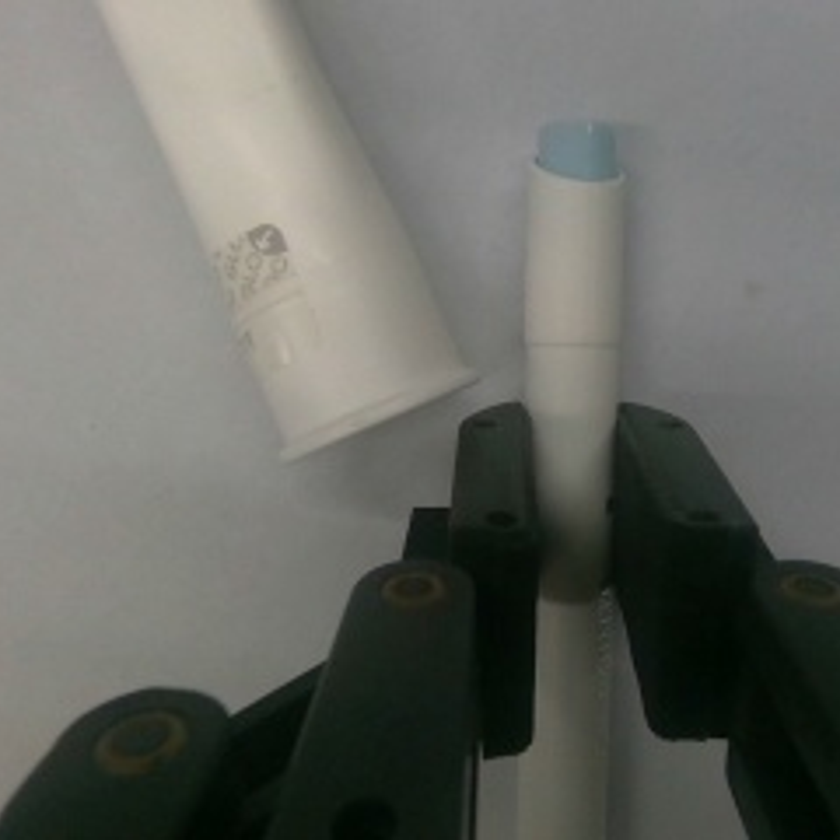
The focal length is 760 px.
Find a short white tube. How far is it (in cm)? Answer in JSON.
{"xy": [351, 358], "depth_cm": 8.3}
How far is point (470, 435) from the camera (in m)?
0.085
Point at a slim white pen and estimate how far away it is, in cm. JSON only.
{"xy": [575, 229], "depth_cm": 8.8}
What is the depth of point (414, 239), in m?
0.107
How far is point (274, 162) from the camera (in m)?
0.083
